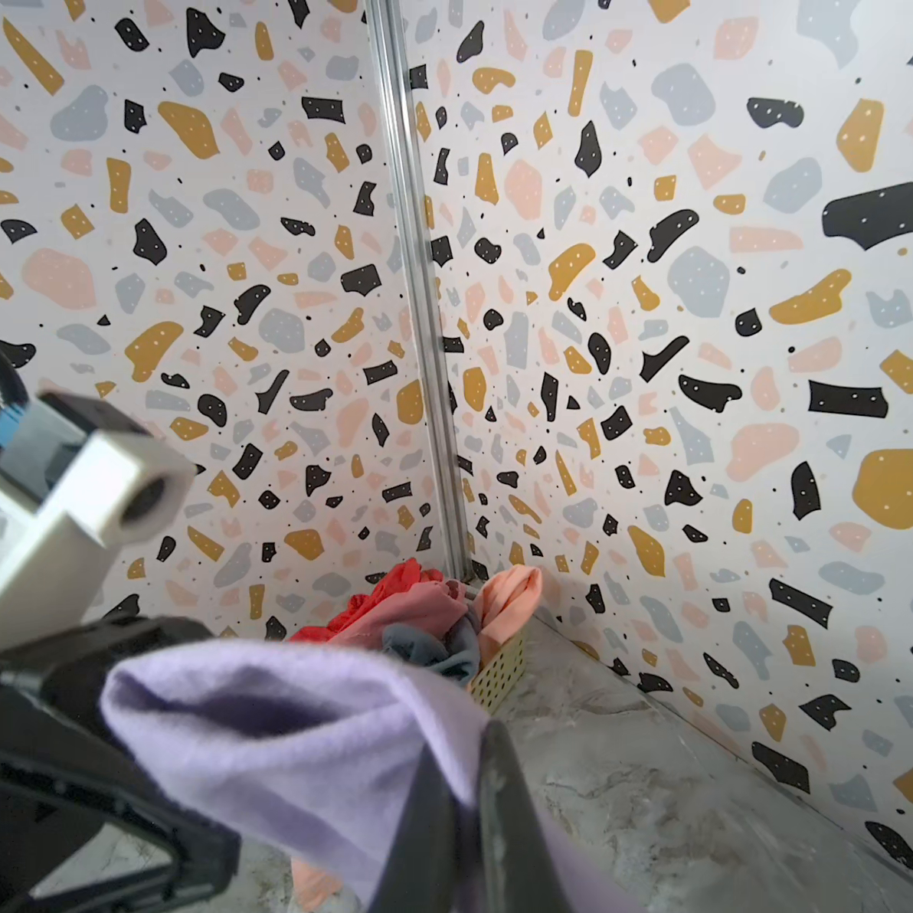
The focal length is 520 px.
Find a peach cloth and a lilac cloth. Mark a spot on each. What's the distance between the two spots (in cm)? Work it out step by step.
Peach cloth: pixel (506, 601), depth ≈ 63.4 cm
Lilac cloth: pixel (226, 729), depth ≈ 9.7 cm
Offset across the image ≈ 15.3 cm
Depth offset = 63.4 - 9.7 = 53.7 cm
Distance = √(offset across the image² + depth offset²) = √(15.3² + 53.7²) = 55.8 cm
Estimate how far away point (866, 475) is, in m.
0.404
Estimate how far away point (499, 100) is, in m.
0.567
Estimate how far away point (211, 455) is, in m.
0.657
